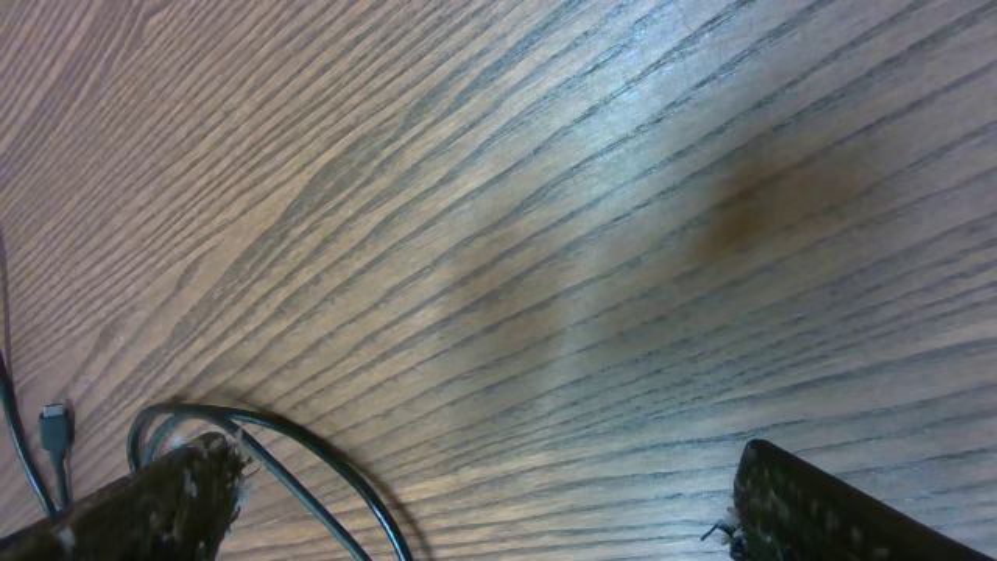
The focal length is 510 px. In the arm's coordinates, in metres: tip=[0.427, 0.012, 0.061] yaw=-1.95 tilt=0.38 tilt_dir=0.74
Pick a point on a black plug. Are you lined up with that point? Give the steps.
Black plug: pixel (53, 419)
Where the gripper would land: (569, 337)
Error right in the image ≈ -0.284 m
Error up in the image ≈ -0.090 m
Image right, in the arm's axes = (cos(yaw), sin(yaw)) = (cos(-1.95), sin(-1.95)) = (-0.370, -0.929)
Image up, in the arm's axes = (-sin(yaw), cos(yaw)) = (0.929, -0.370)
Move = error right × image right + error up × image up = -0.284 × (-0.370, -0.929) + (-0.090) × (0.929, -0.370) = (0.021, 0.297) m
Goal = tip + move = (0.427, 0.012) + (0.021, 0.297) = (0.448, 0.309) m
Distance to move = √(0.021² + 0.297²) = 0.298 m
Lined up (within 0.02 m)? 0.298 ≥ 0.02, so no
